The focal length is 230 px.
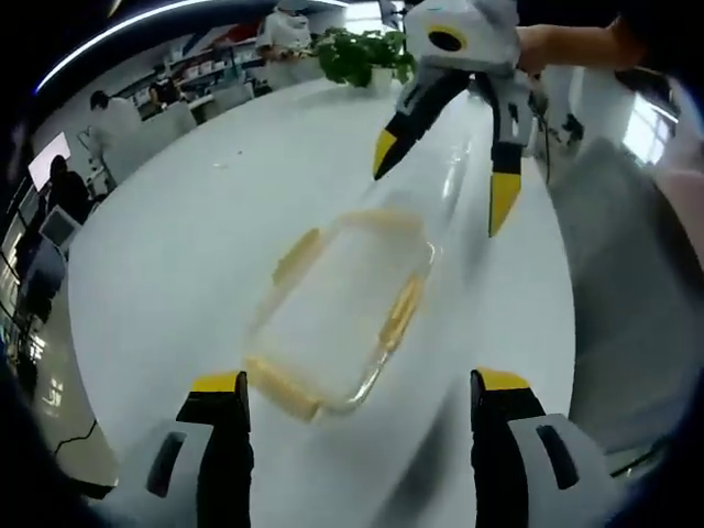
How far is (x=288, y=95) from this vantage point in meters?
0.825

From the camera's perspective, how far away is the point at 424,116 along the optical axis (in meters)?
0.169

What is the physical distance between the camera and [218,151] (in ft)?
1.411

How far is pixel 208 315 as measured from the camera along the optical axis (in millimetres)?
180

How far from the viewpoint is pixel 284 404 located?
0.137 meters

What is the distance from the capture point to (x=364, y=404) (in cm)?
13.9

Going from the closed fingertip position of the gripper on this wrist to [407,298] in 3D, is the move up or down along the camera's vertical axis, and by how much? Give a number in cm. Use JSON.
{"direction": "up", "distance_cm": 2.2}

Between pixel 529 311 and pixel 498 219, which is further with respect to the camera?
pixel 529 311

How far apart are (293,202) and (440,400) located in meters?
0.259

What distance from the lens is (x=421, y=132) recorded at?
0.183 metres

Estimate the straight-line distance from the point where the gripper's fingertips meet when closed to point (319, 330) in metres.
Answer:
0.056

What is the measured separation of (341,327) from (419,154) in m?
0.317

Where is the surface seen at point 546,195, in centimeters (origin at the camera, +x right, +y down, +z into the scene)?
(33.4, -12.3, 30.4)

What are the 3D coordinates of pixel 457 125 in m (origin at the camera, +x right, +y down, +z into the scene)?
(0.249, -0.351, 0.480)

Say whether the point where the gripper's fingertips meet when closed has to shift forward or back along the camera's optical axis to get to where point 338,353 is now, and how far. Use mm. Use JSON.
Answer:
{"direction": "forward", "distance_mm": 38}

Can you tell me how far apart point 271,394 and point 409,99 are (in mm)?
263

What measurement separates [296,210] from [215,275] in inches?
4.71

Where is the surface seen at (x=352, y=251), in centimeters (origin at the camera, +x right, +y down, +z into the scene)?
(-0.6, -1.2, 22.2)

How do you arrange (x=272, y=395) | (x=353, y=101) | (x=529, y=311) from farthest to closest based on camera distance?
(x=353, y=101) → (x=529, y=311) → (x=272, y=395)

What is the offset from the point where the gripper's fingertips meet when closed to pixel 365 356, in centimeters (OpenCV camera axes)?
(0.7, 1.7, 3.6)

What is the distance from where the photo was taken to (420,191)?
28.3 cm

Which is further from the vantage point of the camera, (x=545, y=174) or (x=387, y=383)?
(x=545, y=174)

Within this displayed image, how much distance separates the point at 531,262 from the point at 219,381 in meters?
0.295

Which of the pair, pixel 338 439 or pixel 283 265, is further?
pixel 283 265

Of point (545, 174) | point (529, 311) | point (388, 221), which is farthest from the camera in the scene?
point (545, 174)

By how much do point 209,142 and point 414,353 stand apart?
70.3cm

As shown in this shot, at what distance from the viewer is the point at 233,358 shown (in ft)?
0.515
